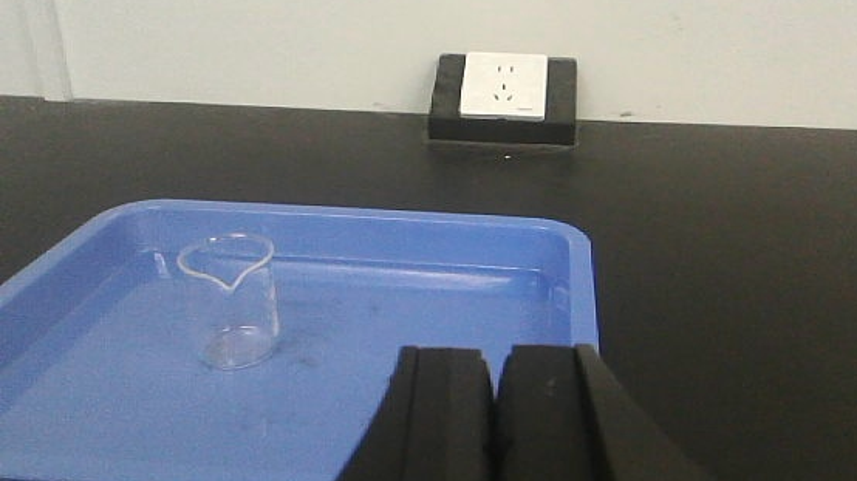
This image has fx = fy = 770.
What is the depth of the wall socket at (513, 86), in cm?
77.9
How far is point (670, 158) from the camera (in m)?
0.73
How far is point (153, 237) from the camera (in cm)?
53.5
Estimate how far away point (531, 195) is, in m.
0.65
